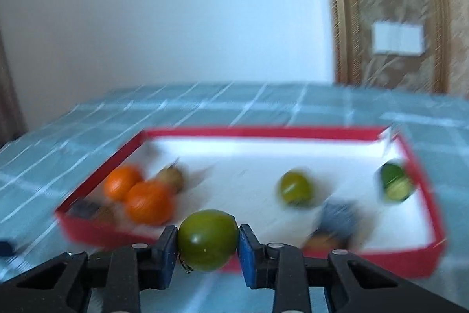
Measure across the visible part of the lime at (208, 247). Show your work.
Physical size ≈ 2.8 cm
Edge pixels: (208, 210), (208, 271)
Size in pixels = 271 - 210 = 61 px
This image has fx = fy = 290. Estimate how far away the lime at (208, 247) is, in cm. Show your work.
Depth = focal length · physical size / size in pixels = 290 · 2.8 / 61 = 13.3 cm
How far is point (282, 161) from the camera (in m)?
0.324
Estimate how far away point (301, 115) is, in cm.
45.7
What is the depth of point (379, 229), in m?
0.209
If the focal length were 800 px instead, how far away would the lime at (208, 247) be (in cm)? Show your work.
Depth = focal length · physical size / size in pixels = 800 · 2.8 / 61 = 36.7 cm
